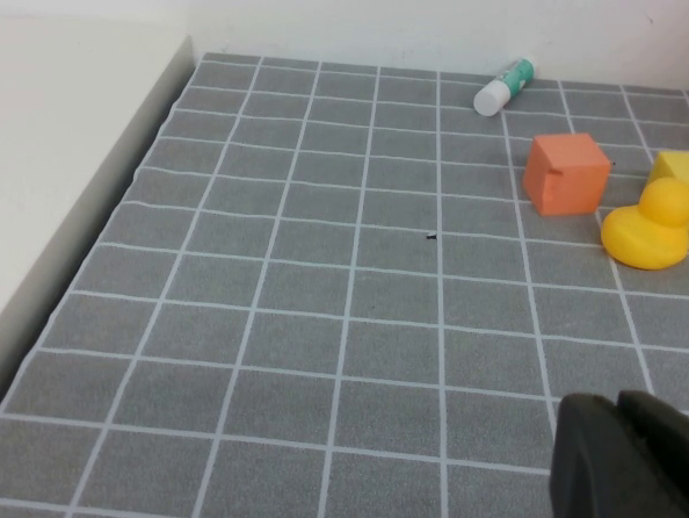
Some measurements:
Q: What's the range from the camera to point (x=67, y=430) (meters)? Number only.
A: 0.31
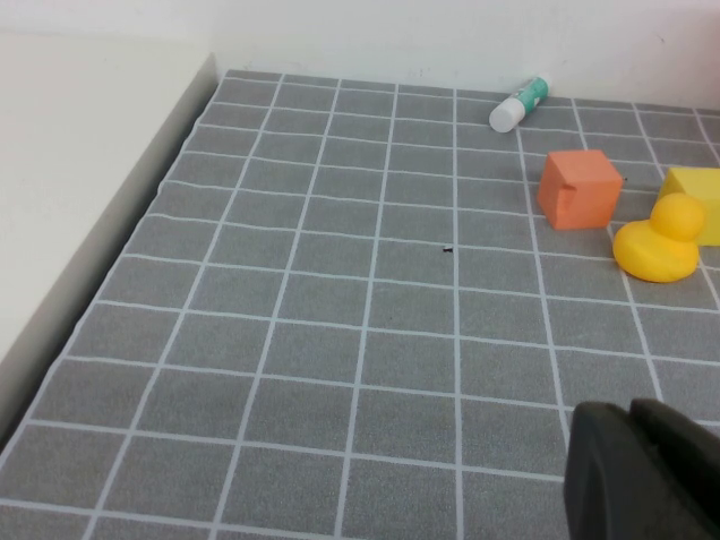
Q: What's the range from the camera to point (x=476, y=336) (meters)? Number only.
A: 0.37
